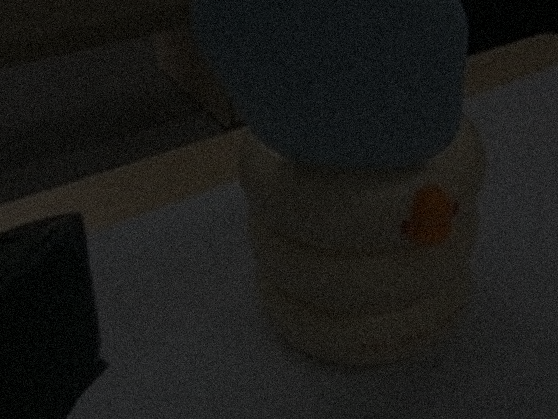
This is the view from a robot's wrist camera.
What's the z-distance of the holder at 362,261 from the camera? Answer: 24.4 cm
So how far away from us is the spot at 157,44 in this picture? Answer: 225.2 cm
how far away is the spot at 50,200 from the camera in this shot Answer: 45.8 cm
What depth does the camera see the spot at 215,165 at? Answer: 48.1 cm
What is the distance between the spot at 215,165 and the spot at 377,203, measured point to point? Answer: 27.0 cm
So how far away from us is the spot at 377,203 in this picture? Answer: 22.6 cm
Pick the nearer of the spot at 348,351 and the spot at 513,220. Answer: The spot at 348,351
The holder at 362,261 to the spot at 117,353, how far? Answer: 13.2 cm
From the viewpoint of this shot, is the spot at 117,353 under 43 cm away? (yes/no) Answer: Yes
